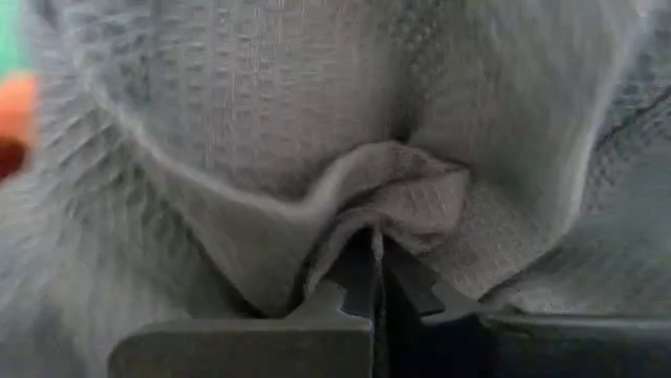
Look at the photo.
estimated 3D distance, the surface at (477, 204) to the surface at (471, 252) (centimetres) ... 1.7
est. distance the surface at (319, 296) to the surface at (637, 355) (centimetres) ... 4.6
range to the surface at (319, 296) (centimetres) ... 6.5
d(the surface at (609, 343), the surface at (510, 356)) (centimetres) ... 1.0
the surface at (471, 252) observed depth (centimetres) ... 11.0
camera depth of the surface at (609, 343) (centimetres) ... 3.5
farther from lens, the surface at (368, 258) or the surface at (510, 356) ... surface at (368, 258)
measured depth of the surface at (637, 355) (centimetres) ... 3.5
